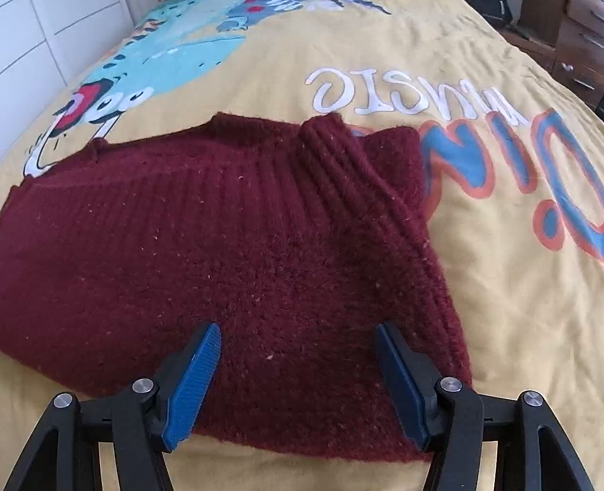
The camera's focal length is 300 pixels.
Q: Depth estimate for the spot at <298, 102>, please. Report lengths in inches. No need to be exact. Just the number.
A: 12
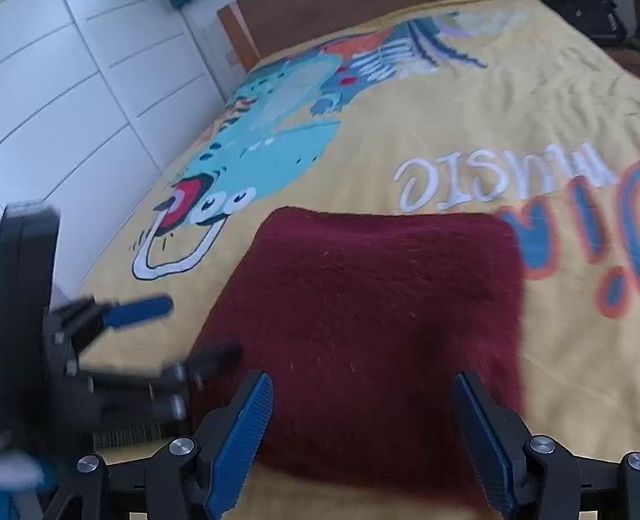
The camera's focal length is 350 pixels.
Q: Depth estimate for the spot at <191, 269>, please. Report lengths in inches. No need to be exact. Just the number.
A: 20
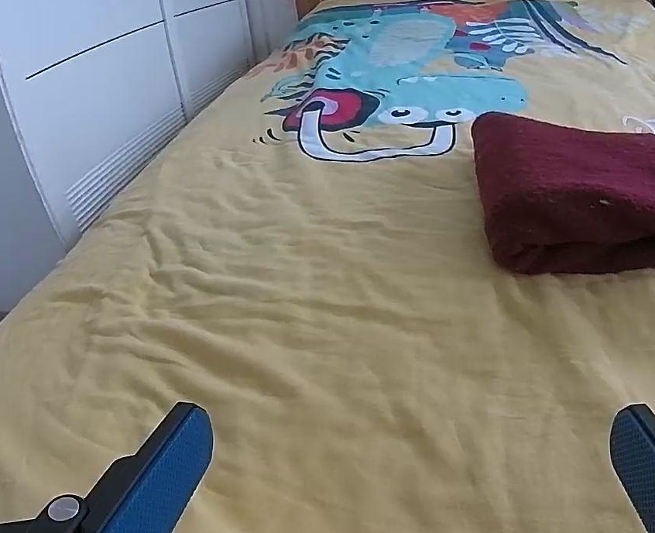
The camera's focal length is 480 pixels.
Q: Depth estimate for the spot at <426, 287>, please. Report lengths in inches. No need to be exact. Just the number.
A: 17
